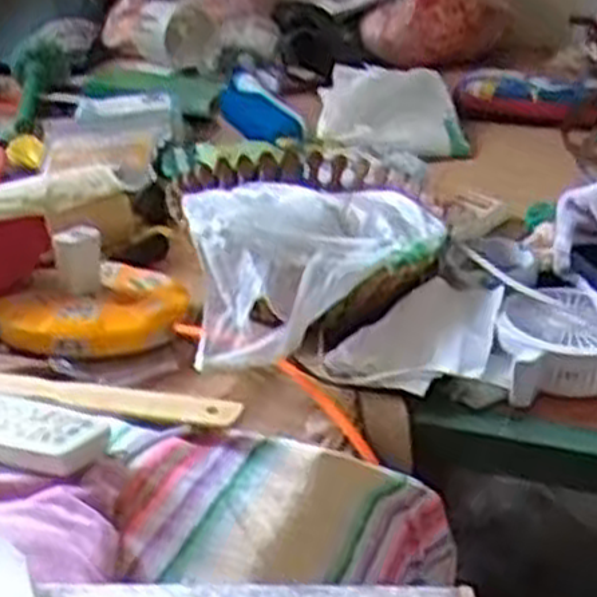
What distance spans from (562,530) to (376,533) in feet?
1.54

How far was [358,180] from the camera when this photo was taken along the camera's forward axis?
1.10 metres

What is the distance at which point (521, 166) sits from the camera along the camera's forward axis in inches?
52.67

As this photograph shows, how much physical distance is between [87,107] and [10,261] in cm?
47.7

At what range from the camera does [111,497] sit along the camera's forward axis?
0.60 metres

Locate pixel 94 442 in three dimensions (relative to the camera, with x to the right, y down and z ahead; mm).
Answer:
(-122, 86, 625)

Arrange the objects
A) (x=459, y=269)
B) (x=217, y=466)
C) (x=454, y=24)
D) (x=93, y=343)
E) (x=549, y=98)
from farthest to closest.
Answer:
1. (x=454, y=24)
2. (x=549, y=98)
3. (x=459, y=269)
4. (x=93, y=343)
5. (x=217, y=466)

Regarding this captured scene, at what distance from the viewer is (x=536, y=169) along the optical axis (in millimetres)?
1319

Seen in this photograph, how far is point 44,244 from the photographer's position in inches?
37.08

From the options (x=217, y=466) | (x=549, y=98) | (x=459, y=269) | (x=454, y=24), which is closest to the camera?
(x=217, y=466)

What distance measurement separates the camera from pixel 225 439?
0.68 meters

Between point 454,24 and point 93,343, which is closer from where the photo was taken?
point 93,343

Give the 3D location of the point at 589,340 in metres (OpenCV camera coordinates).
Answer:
(0.232, 0.034, 0.834)

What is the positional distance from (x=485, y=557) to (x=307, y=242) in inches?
18.03

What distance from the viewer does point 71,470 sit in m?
0.61

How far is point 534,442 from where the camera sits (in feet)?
2.60

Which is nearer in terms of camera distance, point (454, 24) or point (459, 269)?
point (459, 269)

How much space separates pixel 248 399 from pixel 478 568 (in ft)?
1.43

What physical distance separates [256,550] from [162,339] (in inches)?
12.02

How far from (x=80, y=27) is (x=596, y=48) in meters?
0.87

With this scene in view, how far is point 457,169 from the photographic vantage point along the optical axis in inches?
51.40

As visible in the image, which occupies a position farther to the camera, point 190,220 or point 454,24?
point 454,24

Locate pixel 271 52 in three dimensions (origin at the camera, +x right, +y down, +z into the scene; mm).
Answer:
(-43, -383, 1684)
